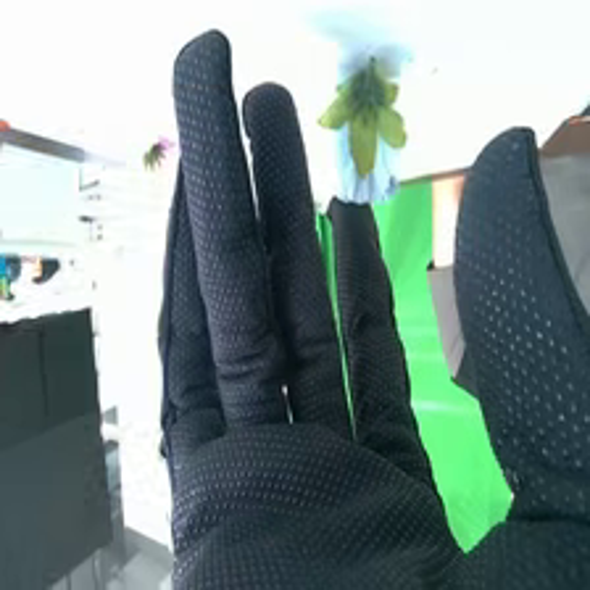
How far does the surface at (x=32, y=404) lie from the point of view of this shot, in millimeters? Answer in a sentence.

The camera is 677 millimetres from the surface at (x=32, y=404).

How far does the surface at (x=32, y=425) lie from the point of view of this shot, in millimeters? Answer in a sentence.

The camera is 675 millimetres from the surface at (x=32, y=425).

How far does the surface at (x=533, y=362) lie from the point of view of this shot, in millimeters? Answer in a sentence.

The camera is 61 millimetres from the surface at (x=533, y=362).

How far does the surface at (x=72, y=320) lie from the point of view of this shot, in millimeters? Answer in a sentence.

The camera is 747 millimetres from the surface at (x=72, y=320).

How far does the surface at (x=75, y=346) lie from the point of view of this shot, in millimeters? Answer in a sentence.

The camera is 749 millimetres from the surface at (x=75, y=346).

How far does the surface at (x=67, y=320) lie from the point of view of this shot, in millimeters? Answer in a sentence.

The camera is 738 millimetres from the surface at (x=67, y=320).

